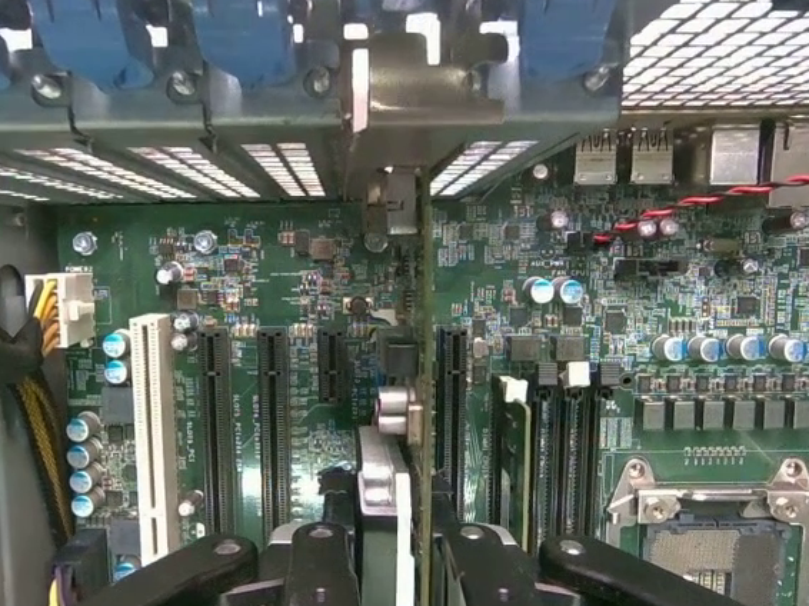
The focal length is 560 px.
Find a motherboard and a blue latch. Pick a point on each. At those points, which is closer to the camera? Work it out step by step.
Motherboard: pixel (623, 399), depth: about 19.7 cm
Blue latch: pixel (89, 25), depth: about 6.9 cm
Compare the depths: 6.9 < 19.7
Closer: blue latch
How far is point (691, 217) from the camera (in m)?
0.19
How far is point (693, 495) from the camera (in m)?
0.19
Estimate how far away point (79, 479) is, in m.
0.19
